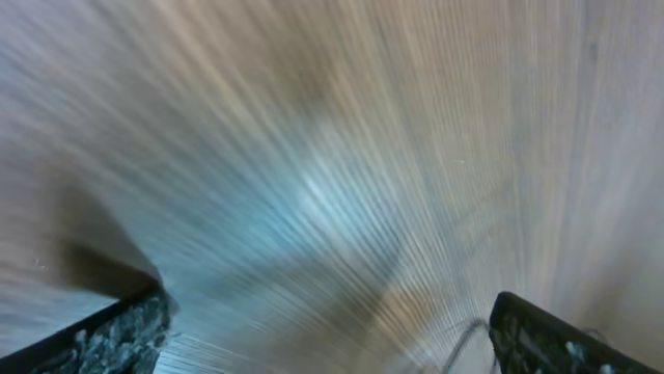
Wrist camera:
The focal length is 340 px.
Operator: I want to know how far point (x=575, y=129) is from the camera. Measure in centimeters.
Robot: Point (x=575, y=129) sits about 18.7 cm away.
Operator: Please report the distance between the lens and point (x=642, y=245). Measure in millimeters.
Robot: About 493 mm from the camera.
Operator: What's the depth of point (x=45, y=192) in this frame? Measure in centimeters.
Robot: About 7.1 cm from the camera.
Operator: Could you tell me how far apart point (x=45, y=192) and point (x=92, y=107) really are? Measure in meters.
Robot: Looks like 0.022 m.
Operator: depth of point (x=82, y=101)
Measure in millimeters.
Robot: It's roughly 67 mm from the lens.
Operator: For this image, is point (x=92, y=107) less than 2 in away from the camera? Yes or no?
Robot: no
